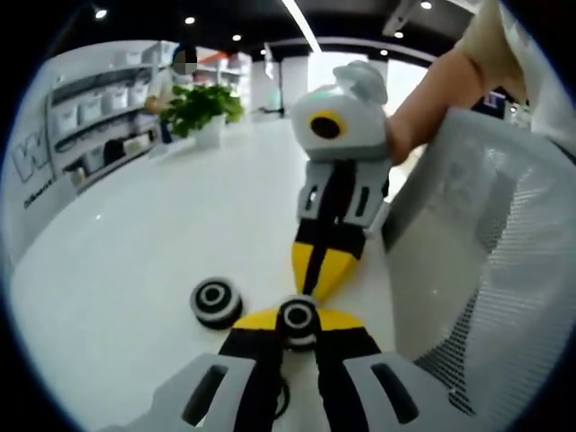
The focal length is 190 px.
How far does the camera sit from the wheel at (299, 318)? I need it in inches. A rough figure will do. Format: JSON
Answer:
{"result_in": 5}
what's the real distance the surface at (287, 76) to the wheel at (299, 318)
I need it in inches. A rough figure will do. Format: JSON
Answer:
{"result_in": 215}
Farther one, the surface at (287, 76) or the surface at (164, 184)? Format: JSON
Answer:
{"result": "surface at (287, 76)"}
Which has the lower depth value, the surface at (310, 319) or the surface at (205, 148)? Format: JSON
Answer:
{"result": "surface at (310, 319)"}
